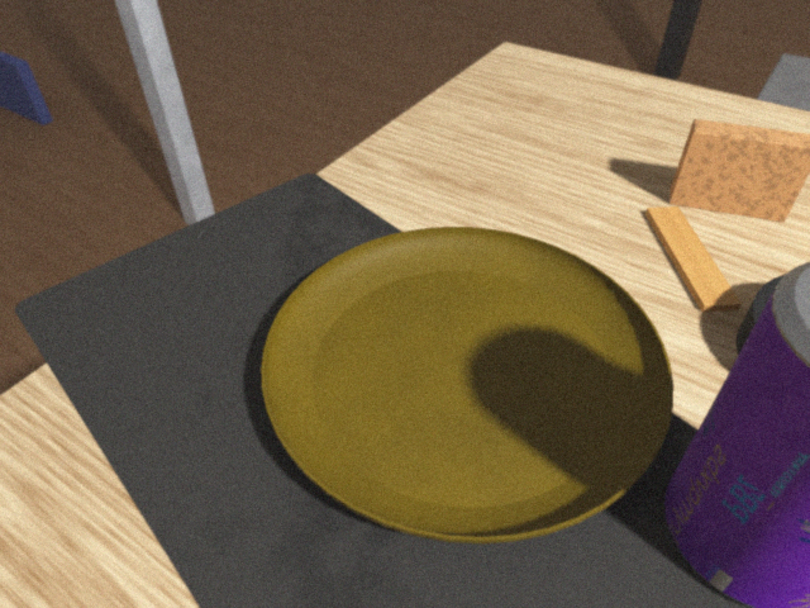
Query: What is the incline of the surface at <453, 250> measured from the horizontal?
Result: Approximately 30°.
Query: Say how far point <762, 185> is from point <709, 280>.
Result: Approximately 8.8 cm.
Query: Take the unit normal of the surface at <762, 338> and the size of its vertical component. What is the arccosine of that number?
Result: Approximately 90°.
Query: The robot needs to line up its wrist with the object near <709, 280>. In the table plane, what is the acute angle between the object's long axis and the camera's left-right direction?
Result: Approximately 87°.
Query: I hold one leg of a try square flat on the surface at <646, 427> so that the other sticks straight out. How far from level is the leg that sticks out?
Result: Approximately 58°.
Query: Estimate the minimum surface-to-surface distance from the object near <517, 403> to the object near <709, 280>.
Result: Approximately 5.0 cm.
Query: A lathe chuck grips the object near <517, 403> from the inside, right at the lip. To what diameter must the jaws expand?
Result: Approximately 19.3 cm.
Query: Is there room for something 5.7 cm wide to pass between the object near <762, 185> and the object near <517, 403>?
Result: Yes.
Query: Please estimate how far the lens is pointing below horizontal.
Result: Approximately 44°.
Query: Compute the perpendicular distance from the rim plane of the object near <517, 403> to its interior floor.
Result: Approximately 1.6 cm.
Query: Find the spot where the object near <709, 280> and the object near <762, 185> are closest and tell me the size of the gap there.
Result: Approximately 0.9 cm.
